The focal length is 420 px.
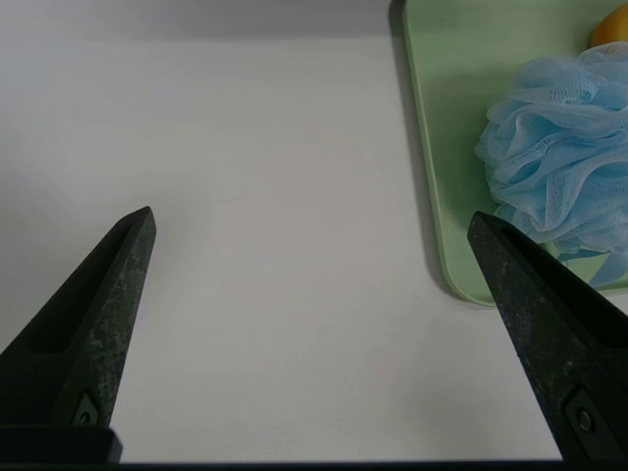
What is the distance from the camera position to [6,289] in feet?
0.850

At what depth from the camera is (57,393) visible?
0.063 m

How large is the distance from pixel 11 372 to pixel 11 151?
27.6 cm

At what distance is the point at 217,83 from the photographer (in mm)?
315

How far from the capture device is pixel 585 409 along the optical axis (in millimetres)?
82

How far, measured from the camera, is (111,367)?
0.085 meters

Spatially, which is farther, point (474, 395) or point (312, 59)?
point (312, 59)

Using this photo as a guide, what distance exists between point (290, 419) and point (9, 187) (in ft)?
0.817

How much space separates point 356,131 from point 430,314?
149 mm

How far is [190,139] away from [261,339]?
153 millimetres

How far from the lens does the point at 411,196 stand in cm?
33.1

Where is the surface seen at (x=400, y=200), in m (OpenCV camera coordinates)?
(0.065, -0.027, 0.328)

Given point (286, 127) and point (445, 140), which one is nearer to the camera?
point (286, 127)

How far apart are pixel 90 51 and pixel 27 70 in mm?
46

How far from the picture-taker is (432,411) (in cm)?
30.4

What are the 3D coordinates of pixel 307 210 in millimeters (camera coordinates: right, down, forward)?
(-5, -18, 311)

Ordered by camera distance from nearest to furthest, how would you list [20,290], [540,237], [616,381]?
[616,381] → [20,290] → [540,237]

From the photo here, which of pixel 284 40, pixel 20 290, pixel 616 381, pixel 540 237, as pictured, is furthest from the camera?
pixel 284 40

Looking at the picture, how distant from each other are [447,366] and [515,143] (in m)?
0.160

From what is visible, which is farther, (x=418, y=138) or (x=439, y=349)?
(x=418, y=138)

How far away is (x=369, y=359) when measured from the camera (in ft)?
0.988

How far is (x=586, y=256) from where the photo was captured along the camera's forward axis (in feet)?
1.014

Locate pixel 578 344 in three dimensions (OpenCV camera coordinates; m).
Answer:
(0.050, 0.021, 0.083)
